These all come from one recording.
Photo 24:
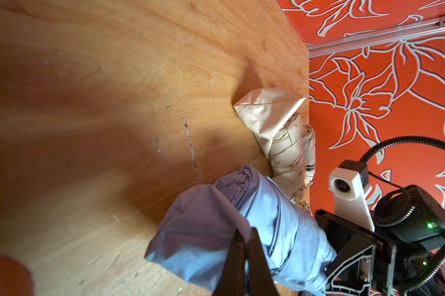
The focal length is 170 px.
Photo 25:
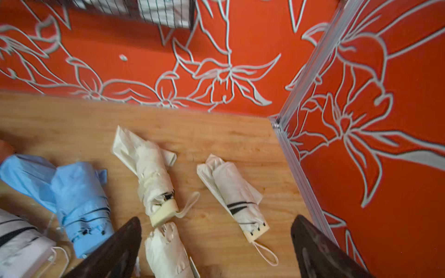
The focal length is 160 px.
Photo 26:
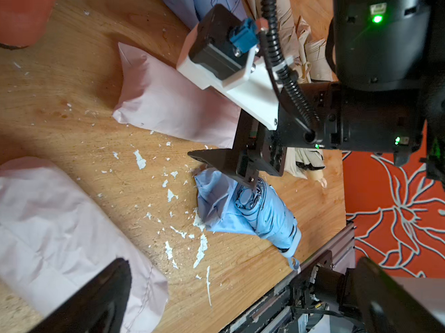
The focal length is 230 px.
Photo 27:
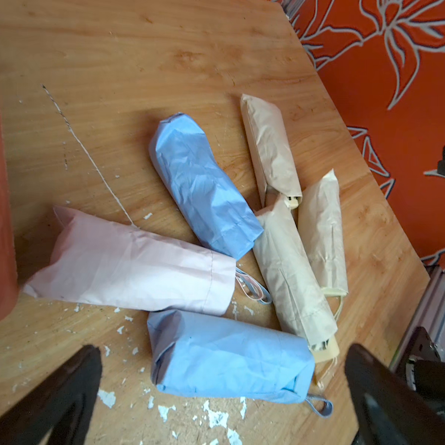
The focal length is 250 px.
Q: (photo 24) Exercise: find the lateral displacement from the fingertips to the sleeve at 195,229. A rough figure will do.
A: Left: 3 cm
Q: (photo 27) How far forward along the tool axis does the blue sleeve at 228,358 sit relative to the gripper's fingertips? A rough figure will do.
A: 8 cm
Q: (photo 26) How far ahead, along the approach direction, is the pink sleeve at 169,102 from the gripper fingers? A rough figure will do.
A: 15 cm
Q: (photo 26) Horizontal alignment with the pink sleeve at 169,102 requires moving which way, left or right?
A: Left
